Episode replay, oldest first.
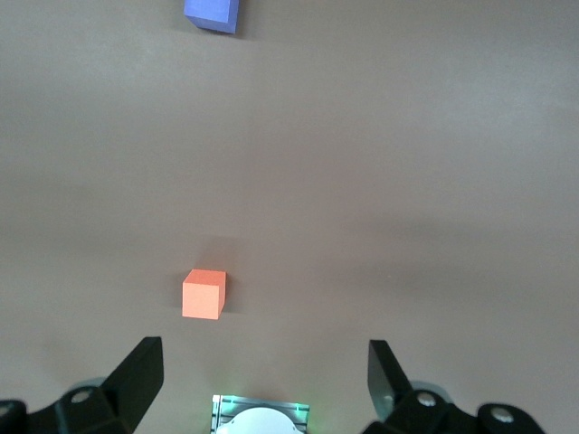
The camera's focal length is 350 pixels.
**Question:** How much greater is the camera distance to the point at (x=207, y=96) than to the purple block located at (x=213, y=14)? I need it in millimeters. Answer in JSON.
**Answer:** {"result_mm": 85}

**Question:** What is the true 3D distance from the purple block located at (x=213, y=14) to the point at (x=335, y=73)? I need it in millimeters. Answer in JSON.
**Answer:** {"result_mm": 193}

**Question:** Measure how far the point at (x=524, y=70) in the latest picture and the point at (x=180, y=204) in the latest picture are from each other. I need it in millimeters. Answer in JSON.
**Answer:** {"result_mm": 591}

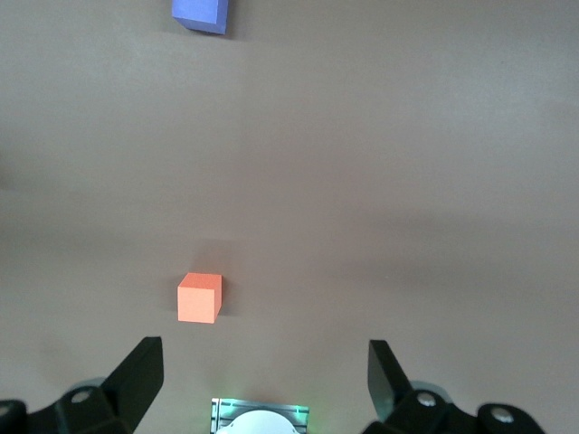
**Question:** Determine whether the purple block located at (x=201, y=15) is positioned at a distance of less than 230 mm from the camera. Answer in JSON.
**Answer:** {"result": false}

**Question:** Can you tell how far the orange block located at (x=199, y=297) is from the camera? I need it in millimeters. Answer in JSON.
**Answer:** {"result_mm": 569}

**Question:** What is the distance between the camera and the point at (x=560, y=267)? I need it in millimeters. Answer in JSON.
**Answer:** {"result_mm": 618}

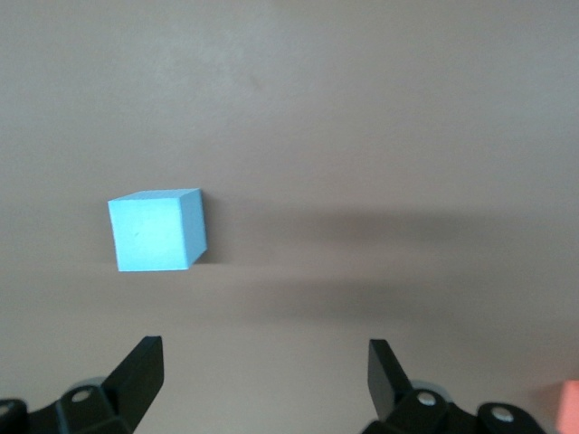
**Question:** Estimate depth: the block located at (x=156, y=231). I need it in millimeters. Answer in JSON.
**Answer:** {"result_mm": 281}

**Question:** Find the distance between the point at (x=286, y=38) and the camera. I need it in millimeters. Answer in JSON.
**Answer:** {"result_mm": 306}

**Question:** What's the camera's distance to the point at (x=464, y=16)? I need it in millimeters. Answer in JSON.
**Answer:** {"result_mm": 298}

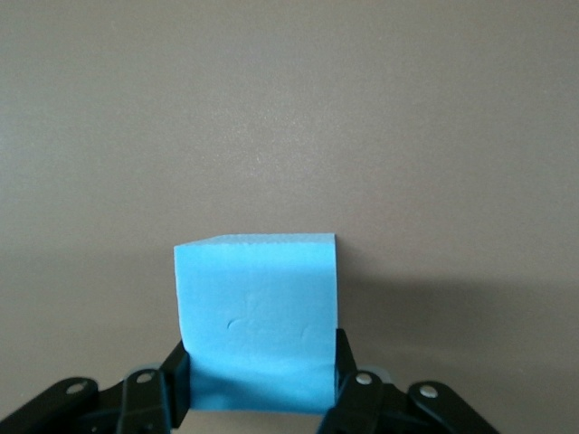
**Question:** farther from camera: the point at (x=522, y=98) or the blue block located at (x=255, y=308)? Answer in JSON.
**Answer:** {"result": "point at (x=522, y=98)"}

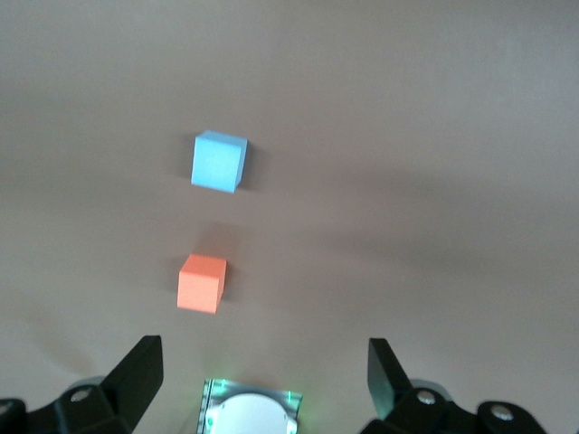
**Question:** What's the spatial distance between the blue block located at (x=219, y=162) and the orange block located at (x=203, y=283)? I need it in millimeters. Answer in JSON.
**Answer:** {"result_mm": 188}

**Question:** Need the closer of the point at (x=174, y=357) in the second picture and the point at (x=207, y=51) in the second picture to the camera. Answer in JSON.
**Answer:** {"result": "point at (x=207, y=51) in the second picture"}

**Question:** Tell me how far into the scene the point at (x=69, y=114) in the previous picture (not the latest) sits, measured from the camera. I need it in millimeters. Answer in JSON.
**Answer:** {"result_mm": 203}

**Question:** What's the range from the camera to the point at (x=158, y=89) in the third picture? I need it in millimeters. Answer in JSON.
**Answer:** {"result_mm": 319}

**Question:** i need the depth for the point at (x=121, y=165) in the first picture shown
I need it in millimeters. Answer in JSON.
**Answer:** {"result_mm": 579}

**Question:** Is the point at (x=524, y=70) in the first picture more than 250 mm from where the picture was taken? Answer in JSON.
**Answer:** {"result": true}

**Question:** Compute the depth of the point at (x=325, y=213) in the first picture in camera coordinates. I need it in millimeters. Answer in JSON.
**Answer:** {"result_mm": 600}

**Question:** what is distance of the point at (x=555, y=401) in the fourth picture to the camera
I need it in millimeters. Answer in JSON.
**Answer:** {"result_mm": 167}

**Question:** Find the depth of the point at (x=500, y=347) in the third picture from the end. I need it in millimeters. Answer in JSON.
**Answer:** {"result_mm": 362}

